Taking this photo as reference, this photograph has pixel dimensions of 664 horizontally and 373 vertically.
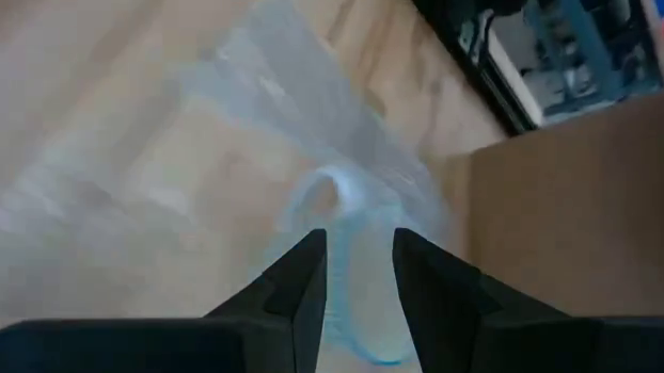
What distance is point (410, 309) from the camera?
90 mm

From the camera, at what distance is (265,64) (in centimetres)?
27.6

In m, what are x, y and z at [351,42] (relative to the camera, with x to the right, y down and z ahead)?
(0.020, -0.150, 0.358)

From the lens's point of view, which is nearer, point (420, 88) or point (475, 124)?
point (420, 88)

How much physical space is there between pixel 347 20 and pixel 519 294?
1.155ft

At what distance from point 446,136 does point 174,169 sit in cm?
36.9

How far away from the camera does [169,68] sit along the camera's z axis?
0.222 meters

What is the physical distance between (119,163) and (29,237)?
0.176 feet

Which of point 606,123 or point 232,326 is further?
point 606,123

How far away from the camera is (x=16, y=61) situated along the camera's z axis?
0.558ft

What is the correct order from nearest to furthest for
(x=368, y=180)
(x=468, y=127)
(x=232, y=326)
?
1. (x=232, y=326)
2. (x=368, y=180)
3. (x=468, y=127)

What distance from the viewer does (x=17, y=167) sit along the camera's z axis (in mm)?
164

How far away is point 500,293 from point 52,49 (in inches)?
9.13

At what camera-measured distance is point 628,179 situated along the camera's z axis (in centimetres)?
34.0

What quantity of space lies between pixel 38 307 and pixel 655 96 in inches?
20.28

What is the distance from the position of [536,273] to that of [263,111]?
0.346 m

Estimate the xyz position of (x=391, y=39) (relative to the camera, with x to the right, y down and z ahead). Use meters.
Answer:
(0.071, -0.176, 0.413)

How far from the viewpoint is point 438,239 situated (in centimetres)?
41.9

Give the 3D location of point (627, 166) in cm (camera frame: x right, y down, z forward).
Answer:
(29.7, -2.0, 34.3)

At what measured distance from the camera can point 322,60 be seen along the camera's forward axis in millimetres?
324

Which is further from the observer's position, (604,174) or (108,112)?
(604,174)

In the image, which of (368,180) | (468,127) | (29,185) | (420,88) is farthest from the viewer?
(468,127)

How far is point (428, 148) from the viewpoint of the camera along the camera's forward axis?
43.5cm
